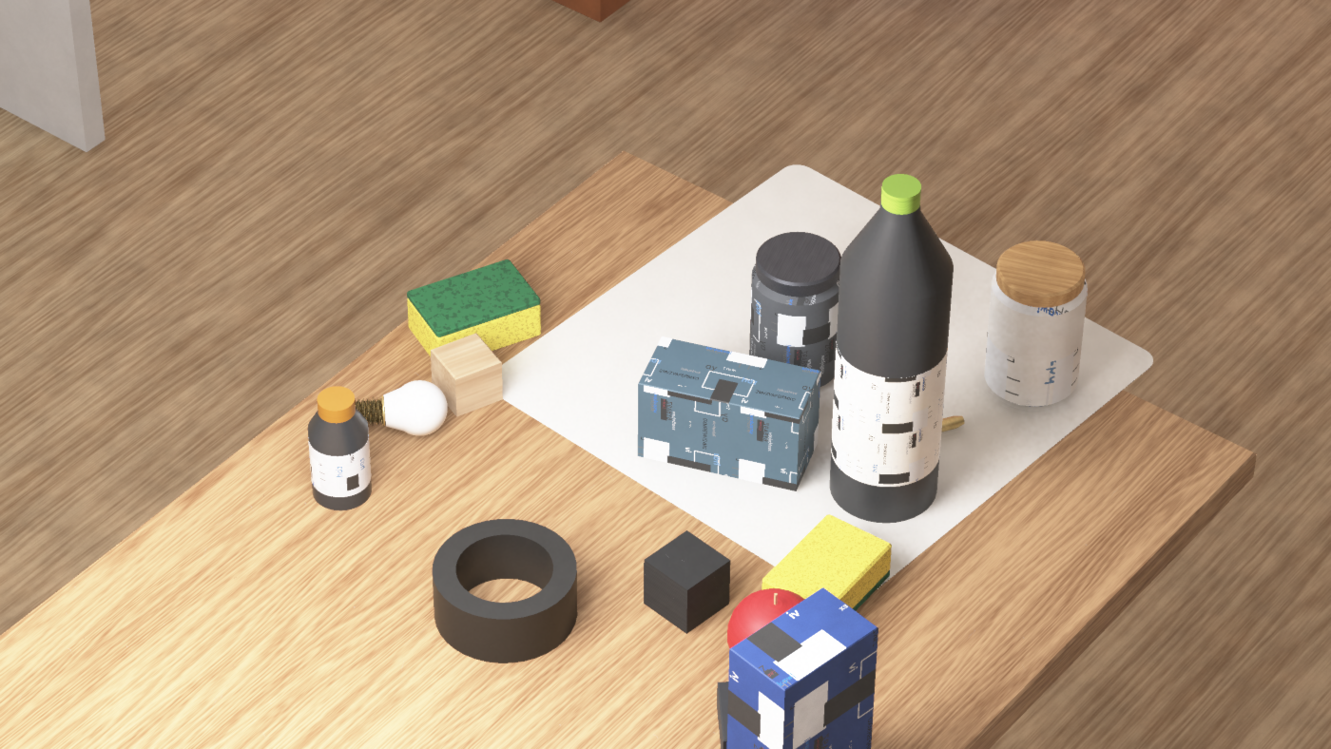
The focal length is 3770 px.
Q1. How much greater is the camera distance to the spot at 66,406 than to the sponge located at 834,563 in feet? Roughly is fine. Don't use digits.
A1. four feet

Q2. What distance is the jar located at 796,301 from the camera at in feet? Roughly is fine. Don't use digits.
A2. ten feet

Q3. In this photo, does the cube located at 467,374 lie less than 20 feet from the point the shot was taken from? Yes or no?
A3. yes

Q4. Can you tell how far the bottle located at 891,361 is from the camera in feet? Roughly is fine. Don't use digits.
A4. ten feet

Q5. Range to the spot at 822,545 in feet? Roughly is fine. Don't use digits.
A5. ten feet

